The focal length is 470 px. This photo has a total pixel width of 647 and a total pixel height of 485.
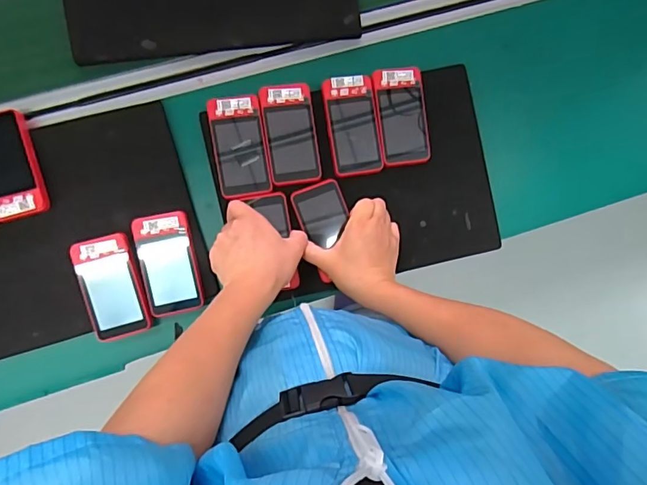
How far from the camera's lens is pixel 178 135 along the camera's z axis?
23.60 inches

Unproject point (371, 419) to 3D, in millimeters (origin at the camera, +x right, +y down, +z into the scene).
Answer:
(29, 106, 280)

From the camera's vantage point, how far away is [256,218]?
0.53m

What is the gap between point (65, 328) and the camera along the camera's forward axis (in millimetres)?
586

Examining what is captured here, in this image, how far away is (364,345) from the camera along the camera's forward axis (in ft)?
1.27

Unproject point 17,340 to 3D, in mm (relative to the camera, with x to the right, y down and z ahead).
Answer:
(-361, 115, 581)

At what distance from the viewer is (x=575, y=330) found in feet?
7.20

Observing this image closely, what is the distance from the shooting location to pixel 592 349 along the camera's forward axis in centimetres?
225.1

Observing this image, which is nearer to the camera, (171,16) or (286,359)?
(286,359)

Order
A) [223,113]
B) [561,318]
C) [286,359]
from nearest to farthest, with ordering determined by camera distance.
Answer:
1. [286,359]
2. [223,113]
3. [561,318]

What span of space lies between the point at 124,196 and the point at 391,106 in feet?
1.14

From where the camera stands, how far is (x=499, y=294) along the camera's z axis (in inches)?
91.61

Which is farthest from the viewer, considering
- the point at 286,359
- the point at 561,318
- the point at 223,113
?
the point at 561,318

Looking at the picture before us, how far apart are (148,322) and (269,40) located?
1.244 feet

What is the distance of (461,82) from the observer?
1.975 feet

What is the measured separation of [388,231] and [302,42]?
10.58 inches

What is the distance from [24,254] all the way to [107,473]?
41.8 cm

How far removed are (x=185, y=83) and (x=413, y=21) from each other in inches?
12.38

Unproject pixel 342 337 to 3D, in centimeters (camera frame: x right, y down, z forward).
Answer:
(1.6, 7.9, 39.5)

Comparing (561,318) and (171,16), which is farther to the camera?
(561,318)

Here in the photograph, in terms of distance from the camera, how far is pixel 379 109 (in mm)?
589

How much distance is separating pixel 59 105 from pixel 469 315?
53.1cm

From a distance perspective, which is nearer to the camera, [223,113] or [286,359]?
[286,359]
